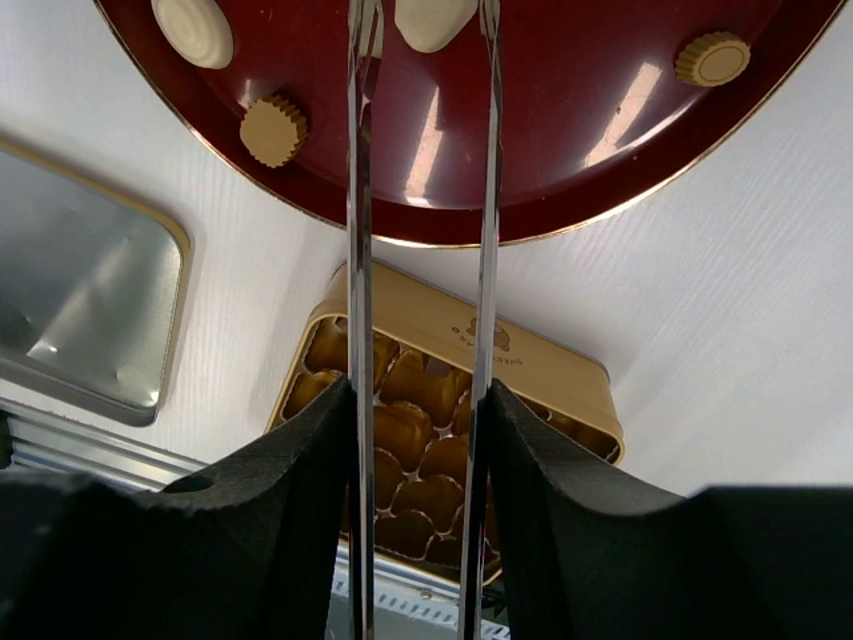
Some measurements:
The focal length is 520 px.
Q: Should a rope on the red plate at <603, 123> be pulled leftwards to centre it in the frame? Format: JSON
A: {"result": "yes"}
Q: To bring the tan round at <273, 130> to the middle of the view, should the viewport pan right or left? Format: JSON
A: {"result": "left"}
